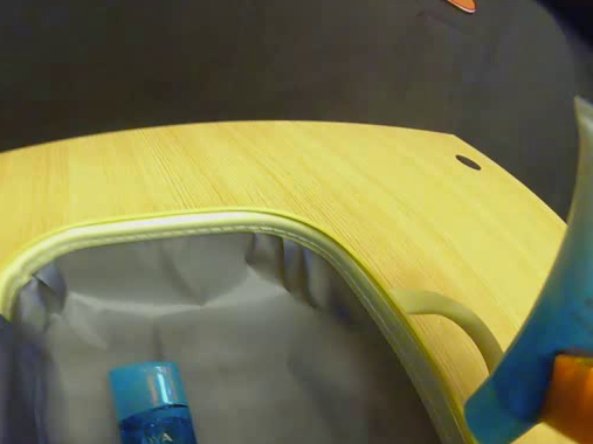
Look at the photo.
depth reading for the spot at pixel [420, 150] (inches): 27.4
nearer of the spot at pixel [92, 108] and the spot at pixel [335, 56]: spot at pixel [92, 108]
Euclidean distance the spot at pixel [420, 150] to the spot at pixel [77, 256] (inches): 25.6
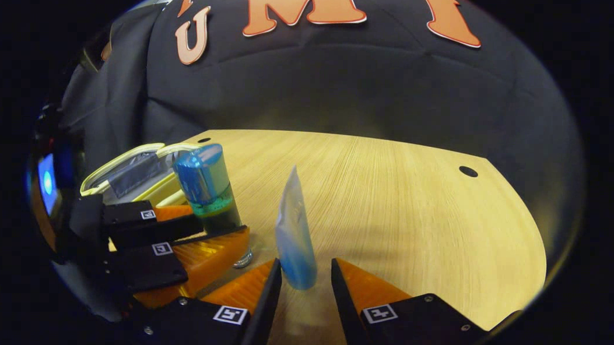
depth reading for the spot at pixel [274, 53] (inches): 16.5
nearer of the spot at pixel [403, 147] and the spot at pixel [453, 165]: spot at pixel [453, 165]
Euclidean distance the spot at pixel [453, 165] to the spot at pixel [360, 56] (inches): 14.4
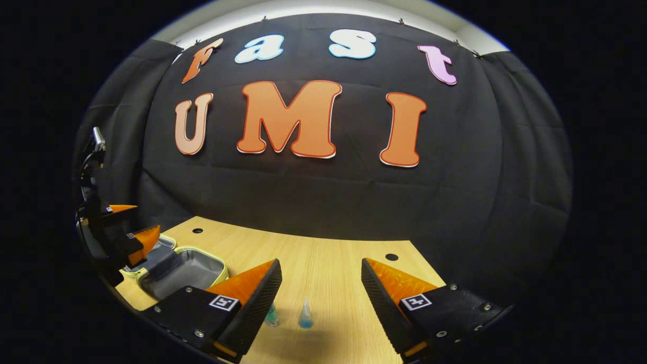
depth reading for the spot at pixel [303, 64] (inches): 18.5
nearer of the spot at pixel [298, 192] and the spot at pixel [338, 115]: spot at pixel [338, 115]
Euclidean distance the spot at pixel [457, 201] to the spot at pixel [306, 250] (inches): 26.4
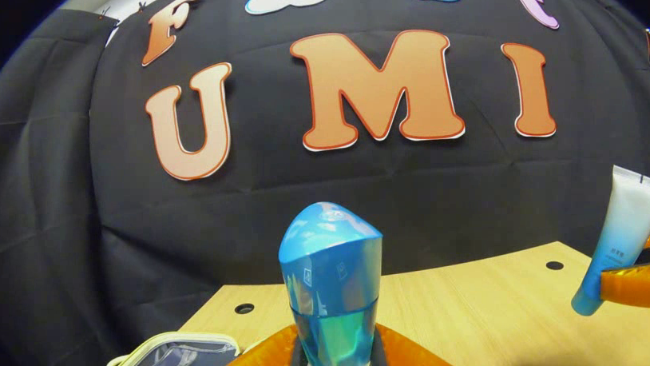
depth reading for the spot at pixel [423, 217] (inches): 24.5
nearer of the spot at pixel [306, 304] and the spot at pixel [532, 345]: spot at pixel [306, 304]
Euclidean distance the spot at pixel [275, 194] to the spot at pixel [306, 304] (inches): 21.9
